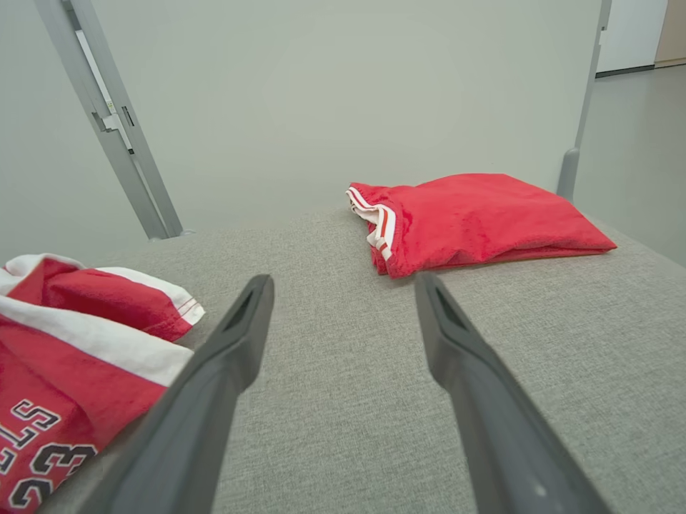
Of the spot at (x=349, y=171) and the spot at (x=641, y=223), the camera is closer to the spot at (x=349, y=171).
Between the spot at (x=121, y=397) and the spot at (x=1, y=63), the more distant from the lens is the spot at (x=1, y=63).
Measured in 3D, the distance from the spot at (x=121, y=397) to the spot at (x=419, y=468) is 16 cm.
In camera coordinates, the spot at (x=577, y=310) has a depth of 26 cm.
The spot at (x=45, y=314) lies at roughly 18 cm from the camera.
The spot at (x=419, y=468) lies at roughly 18 cm from the camera.
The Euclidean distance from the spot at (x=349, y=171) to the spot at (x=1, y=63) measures 64 cm.
